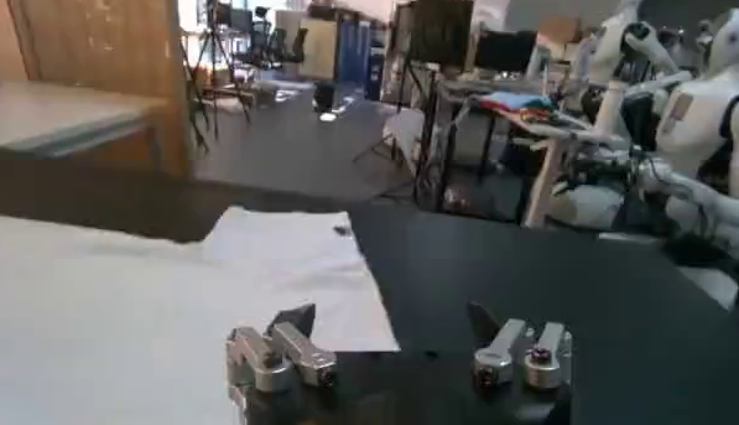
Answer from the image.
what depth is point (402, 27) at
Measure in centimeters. 304.6
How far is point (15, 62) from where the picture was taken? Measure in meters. 1.440
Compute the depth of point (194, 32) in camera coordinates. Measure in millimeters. 4790
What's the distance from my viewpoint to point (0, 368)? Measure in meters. 0.310
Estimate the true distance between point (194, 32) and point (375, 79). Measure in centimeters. 305.3
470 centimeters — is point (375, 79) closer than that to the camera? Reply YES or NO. NO
